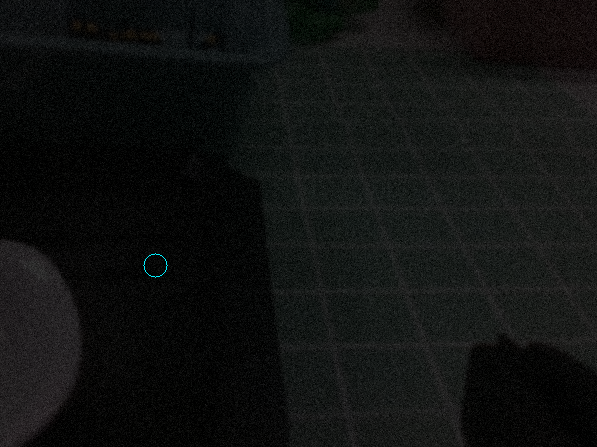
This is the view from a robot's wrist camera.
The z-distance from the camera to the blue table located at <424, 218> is 36.6 cm.
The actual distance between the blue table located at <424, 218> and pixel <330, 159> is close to 8.9 cm.
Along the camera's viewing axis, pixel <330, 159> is 41.7 cm out.
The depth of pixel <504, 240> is 35.2 cm.
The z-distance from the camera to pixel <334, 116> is 47.2 cm.
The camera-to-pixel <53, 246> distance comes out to 32.4 cm.
